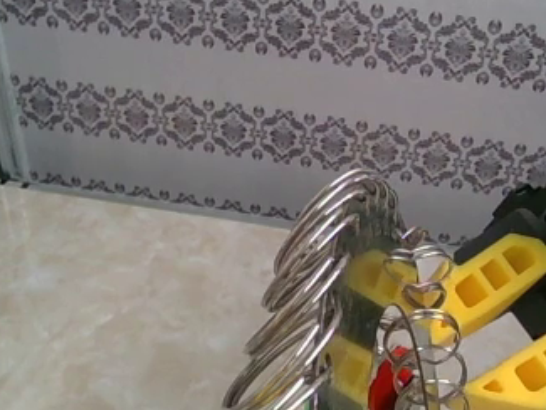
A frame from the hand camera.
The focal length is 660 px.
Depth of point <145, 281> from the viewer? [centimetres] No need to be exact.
Approx. 67 cm.
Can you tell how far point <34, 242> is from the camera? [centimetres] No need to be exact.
Approx. 71 cm.
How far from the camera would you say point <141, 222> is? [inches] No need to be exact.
Approx. 30 in.
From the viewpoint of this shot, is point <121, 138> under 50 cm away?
Nope.
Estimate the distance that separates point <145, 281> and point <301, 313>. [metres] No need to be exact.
Approx. 0.60 m.
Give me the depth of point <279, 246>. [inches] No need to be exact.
Approx. 29 in.
